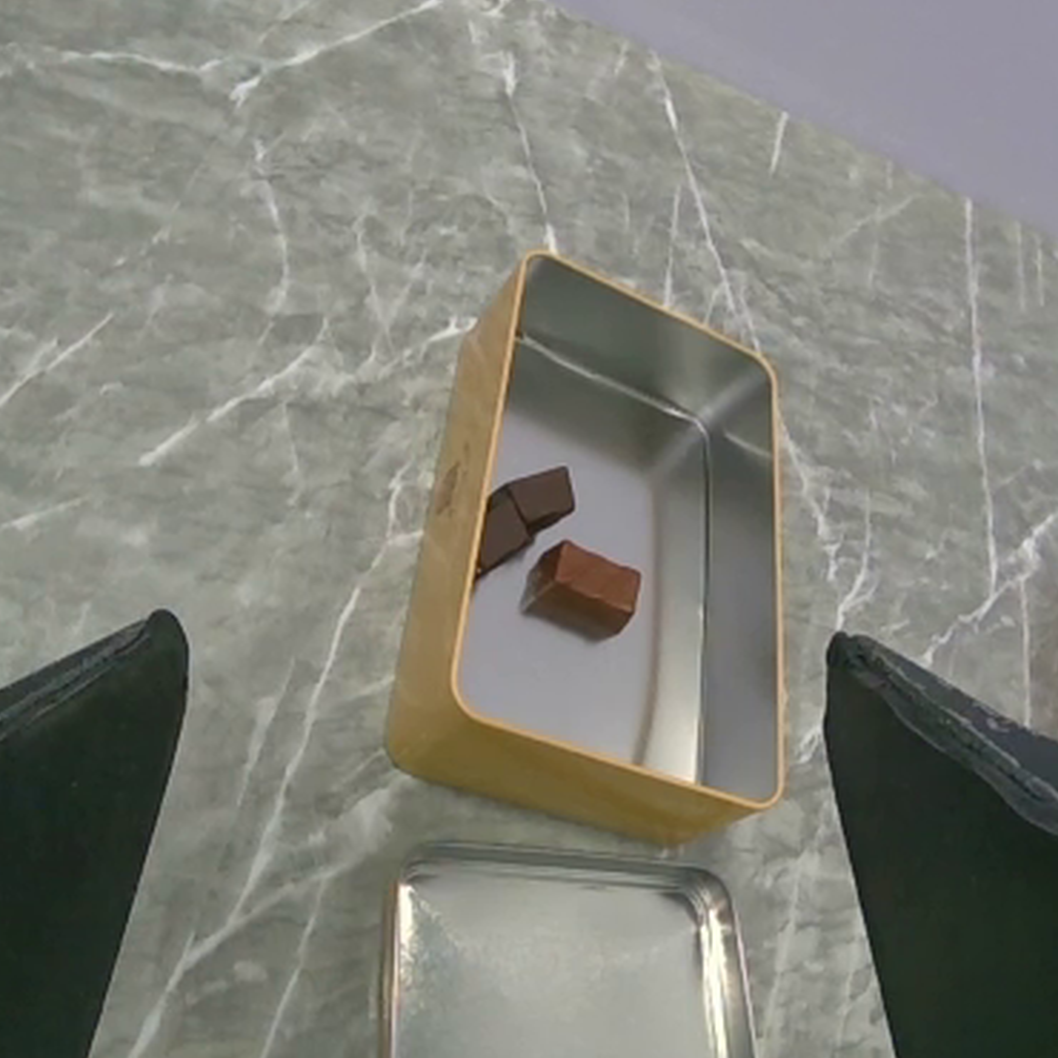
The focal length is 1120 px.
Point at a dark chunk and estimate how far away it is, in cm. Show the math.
Position in the image: (579, 590)
Edge pixels: (532, 569), (632, 610)
Size in pixels = sqrt((632 - 532)^2 + (610 - 569)^2) = 108 px
Physical size: about 3.8 cm
Depth = focal length * physical size / size in pixels = 1120 * 3.8 / 108 = 39.4 cm
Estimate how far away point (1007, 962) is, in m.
0.090
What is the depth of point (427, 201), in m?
0.471
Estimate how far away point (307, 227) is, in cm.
43.2
